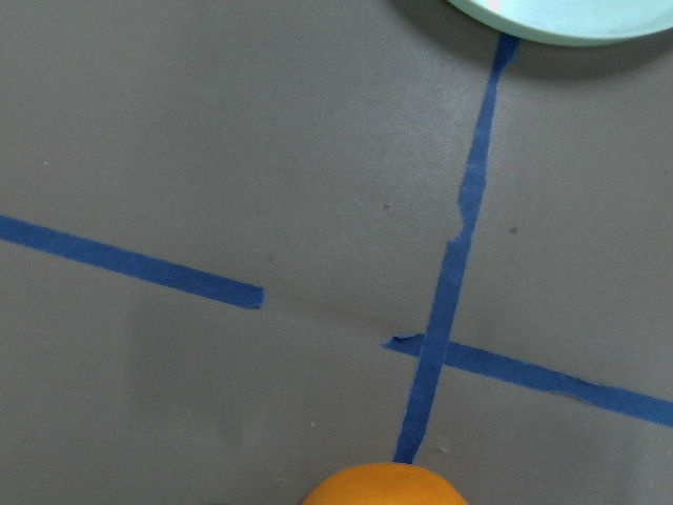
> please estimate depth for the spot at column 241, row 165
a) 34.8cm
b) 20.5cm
b)
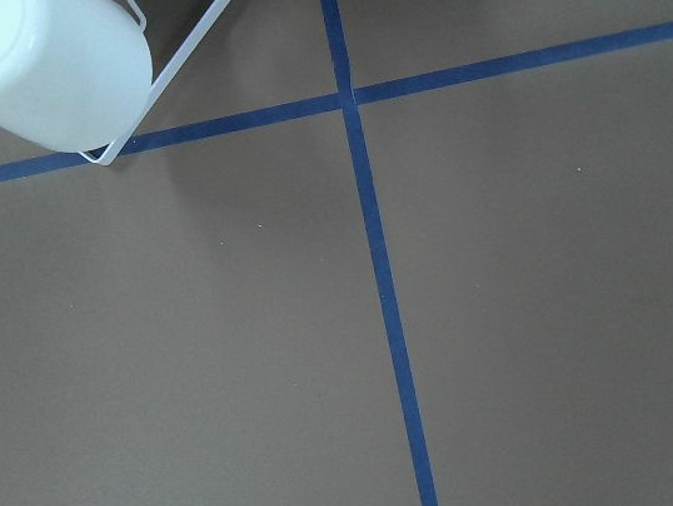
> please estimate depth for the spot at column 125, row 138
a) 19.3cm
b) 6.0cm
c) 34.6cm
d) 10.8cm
c)
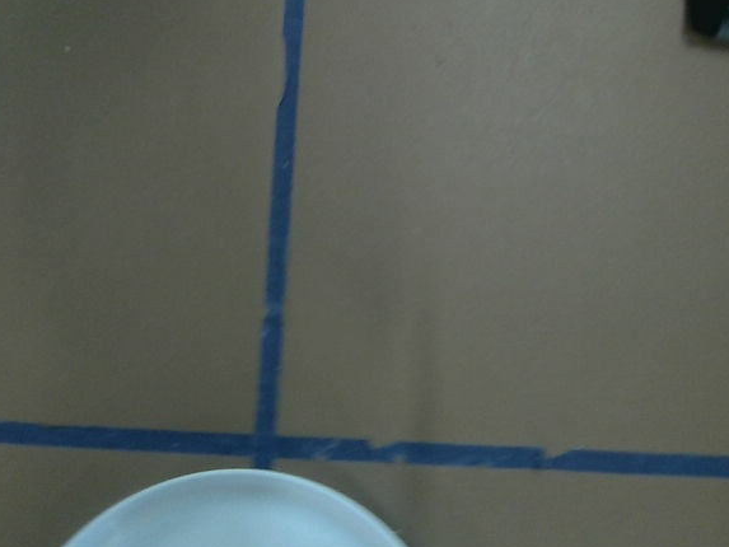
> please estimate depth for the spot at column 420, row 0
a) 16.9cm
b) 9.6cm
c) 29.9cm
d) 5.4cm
c)
